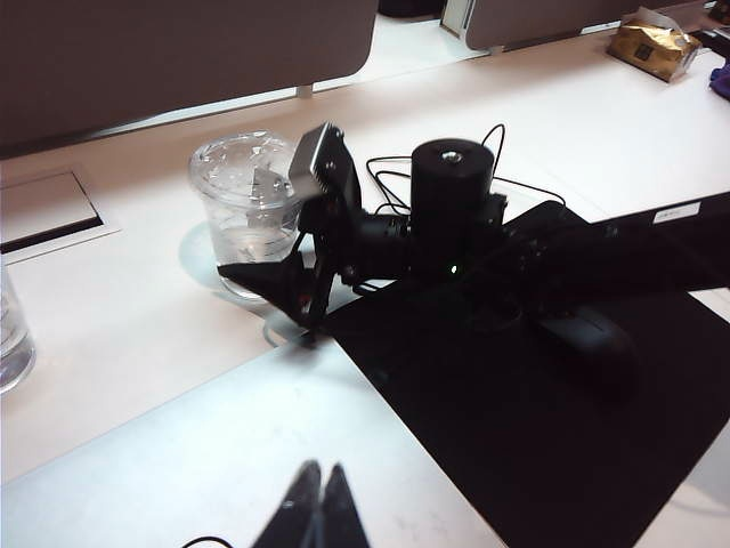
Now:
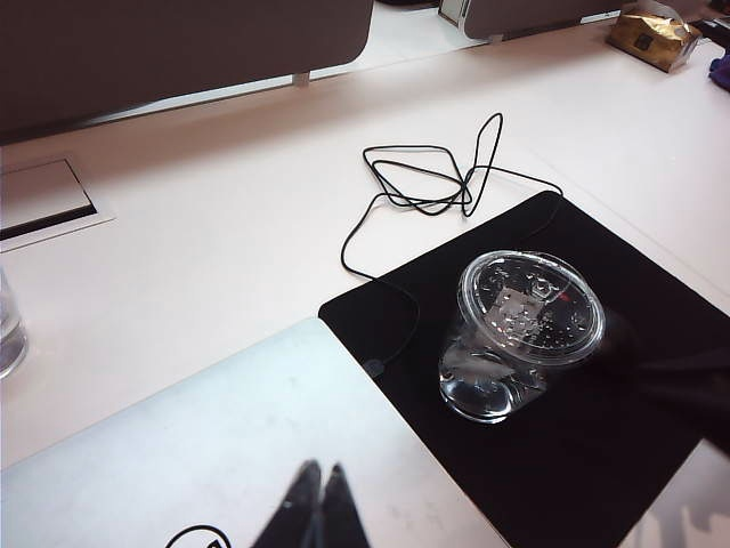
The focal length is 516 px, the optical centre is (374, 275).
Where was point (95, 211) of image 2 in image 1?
[101, 223]
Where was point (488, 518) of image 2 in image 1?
[494, 529]
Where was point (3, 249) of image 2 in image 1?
[10, 261]
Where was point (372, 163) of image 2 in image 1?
[375, 174]
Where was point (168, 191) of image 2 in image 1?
[173, 202]
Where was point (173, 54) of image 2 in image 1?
[179, 67]
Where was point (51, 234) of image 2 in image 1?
[58, 246]
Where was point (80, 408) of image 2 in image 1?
[86, 419]
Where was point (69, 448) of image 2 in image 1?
[75, 459]
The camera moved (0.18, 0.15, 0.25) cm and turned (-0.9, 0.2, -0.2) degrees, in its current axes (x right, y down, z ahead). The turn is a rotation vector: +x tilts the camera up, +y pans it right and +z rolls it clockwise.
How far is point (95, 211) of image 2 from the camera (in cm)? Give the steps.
Match in image 1: (101, 223)
Lens distortion: small
Without the rotation = (101, 223) rotated by (0.9, -0.2, 0.2) degrees = (98, 214)
Parallax in x = 98 - 95 = 3 px, too small to triangulate
Depth ≈ 50.8 cm
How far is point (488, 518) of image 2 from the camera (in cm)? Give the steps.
Match in image 1: (494, 529)
Lens distortion: small
Without the rotation = (494, 529) rotated by (0.9, -0.2, 0.2) degrees = (490, 519)
Parallax in x = 490 - 488 = 2 px, too small to triangulate
Depth ≈ 36.6 cm
